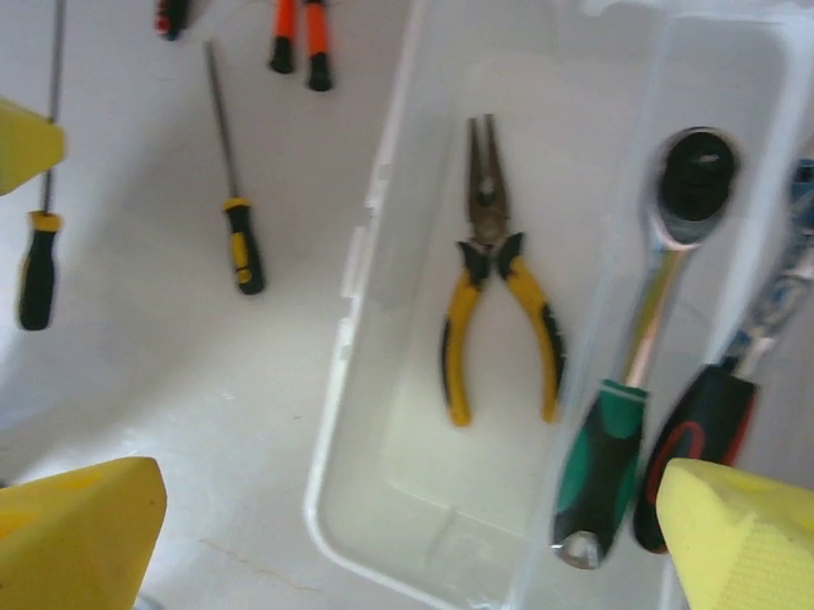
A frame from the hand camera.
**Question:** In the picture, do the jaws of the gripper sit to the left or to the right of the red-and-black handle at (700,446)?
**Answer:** Left.

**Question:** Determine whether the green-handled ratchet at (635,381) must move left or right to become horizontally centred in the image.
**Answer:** Left.

